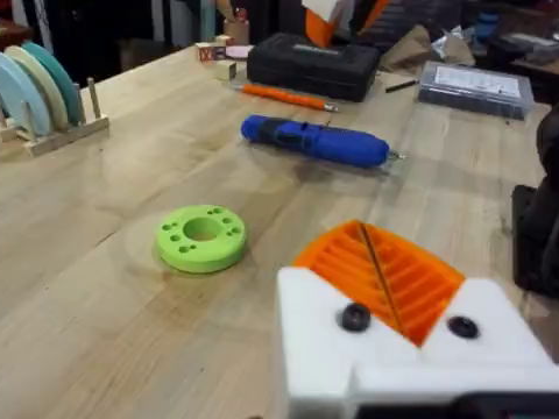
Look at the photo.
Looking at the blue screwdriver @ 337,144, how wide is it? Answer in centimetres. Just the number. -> 4.4
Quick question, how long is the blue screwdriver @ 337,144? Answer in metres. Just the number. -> 0.203
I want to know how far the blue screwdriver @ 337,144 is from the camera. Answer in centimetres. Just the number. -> 56.2
